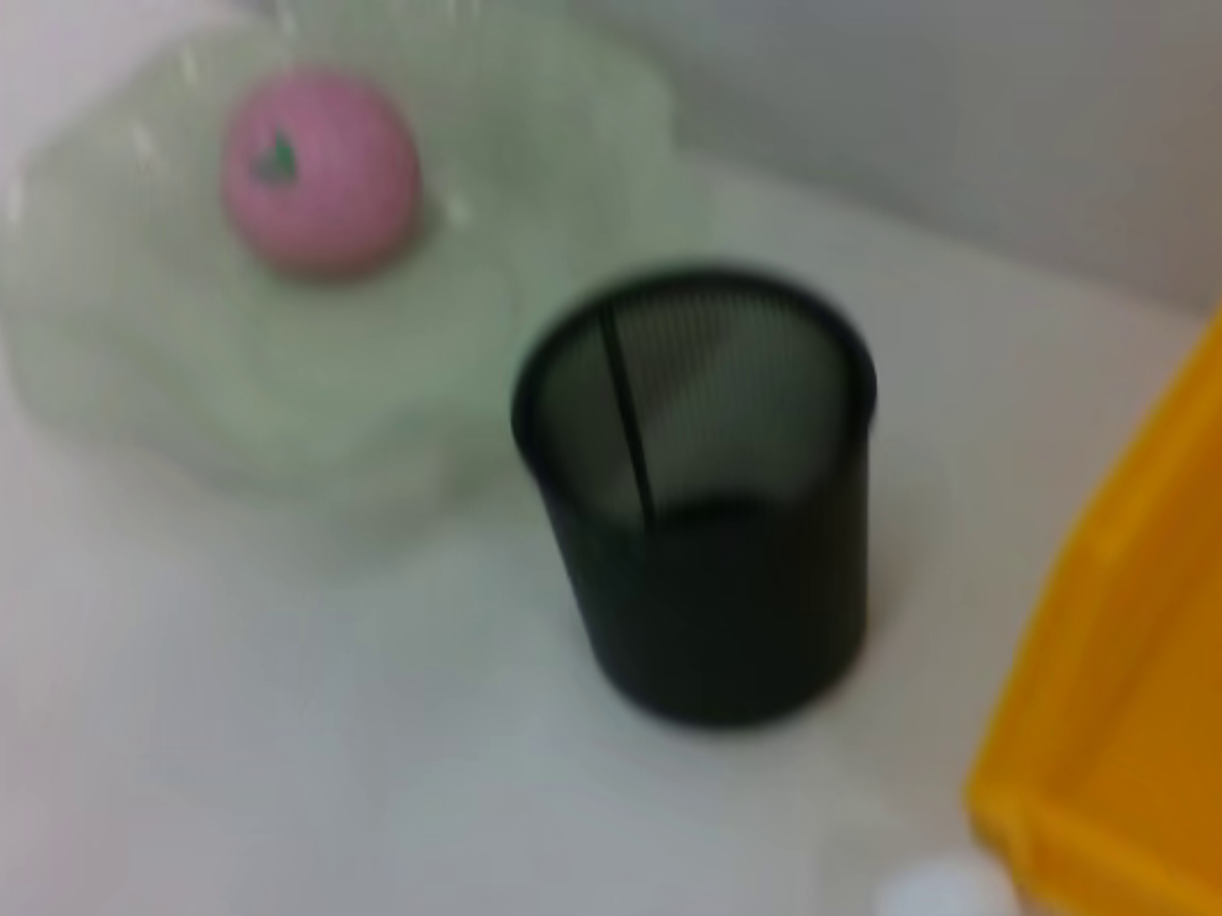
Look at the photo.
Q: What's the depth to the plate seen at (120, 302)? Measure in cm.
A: Depth: 42.3 centimeters.
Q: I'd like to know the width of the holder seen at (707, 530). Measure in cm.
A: Approximately 7.7 centimeters.
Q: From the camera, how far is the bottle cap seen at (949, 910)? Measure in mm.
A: 341 millimeters, roughly.
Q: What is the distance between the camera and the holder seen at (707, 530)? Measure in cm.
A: Close to 30.0 centimeters.
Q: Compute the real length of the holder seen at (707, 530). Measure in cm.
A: Best guess, 11.9 centimeters.
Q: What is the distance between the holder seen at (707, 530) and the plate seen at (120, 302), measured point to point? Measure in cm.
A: Just about 22.9 centimeters.
